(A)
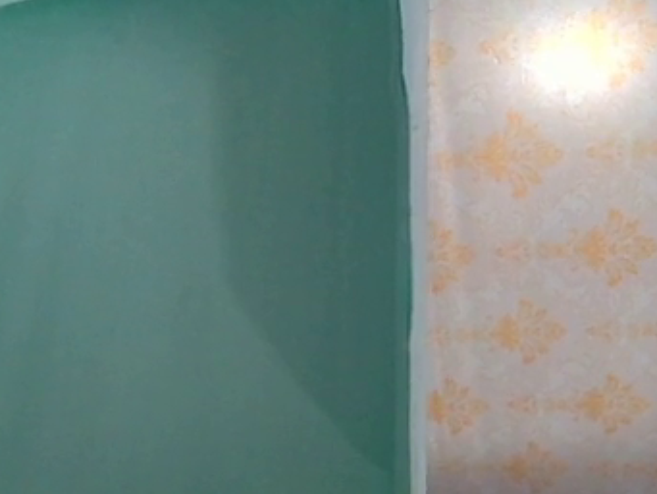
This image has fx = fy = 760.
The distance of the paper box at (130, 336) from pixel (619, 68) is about 375mm.
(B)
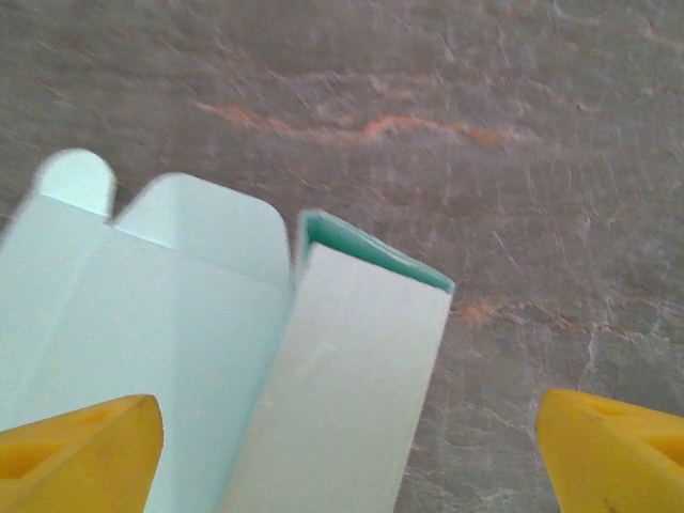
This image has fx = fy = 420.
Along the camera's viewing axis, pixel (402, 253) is 216mm out.
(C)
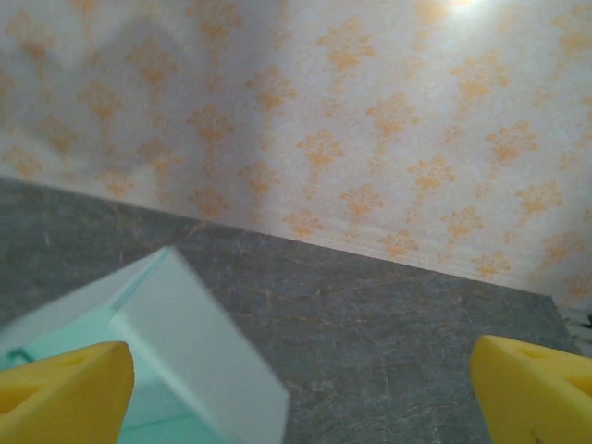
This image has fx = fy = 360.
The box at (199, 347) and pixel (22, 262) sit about 423mm from each other.
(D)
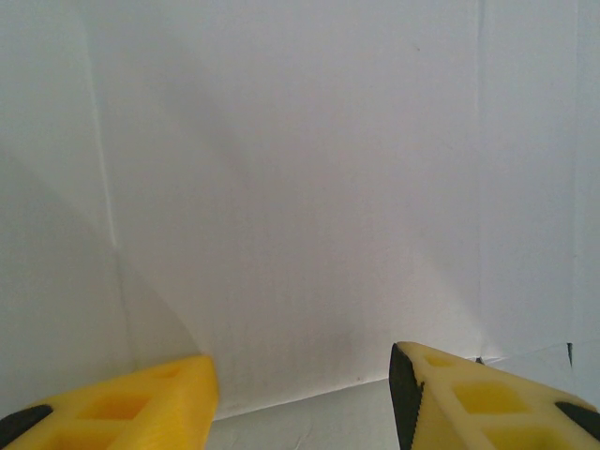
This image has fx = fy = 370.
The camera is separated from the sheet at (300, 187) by 97mm.
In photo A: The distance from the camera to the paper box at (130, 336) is 145mm.
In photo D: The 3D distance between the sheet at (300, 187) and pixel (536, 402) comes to 66mm.
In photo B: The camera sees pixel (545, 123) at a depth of 240mm.
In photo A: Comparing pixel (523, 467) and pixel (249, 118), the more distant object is pixel (523, 467).
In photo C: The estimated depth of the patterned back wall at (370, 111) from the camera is 418mm.
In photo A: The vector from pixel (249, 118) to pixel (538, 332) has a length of 446mm.
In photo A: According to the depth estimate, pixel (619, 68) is 431mm from the camera.
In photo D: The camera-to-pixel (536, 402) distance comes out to 62mm.
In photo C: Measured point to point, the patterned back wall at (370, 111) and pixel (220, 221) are 275mm apart.
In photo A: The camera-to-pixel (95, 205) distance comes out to 150mm.
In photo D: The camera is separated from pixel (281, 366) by 101mm.
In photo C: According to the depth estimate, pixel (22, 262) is 444mm from the camera.
